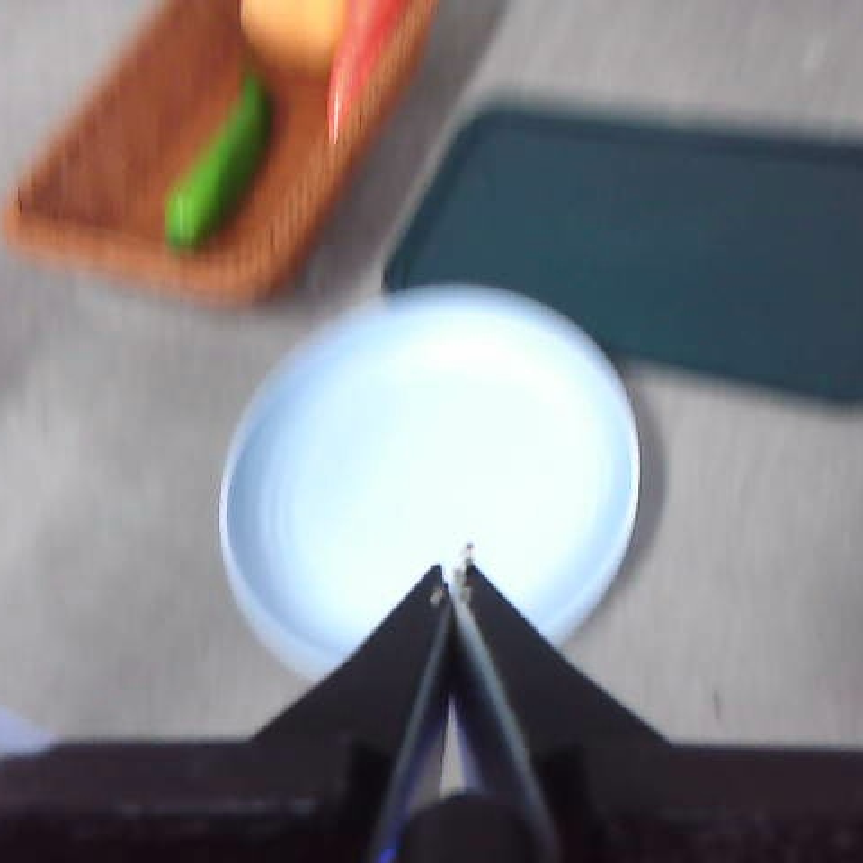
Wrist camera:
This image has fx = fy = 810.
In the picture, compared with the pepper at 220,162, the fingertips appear lower.
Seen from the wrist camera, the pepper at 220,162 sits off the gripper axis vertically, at 4.5 centimeters up.
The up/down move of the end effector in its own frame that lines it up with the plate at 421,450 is 8.6 centimeters down.
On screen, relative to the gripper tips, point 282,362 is higher.
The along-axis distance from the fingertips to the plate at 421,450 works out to 27.4 centimeters.
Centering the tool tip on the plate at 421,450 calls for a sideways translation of 1.6 centimeters to the left.
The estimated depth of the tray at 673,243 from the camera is 42.7 centimeters.
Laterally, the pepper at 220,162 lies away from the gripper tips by 13.8 centimeters to the left.
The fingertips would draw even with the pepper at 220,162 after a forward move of 40.3 centimeters.
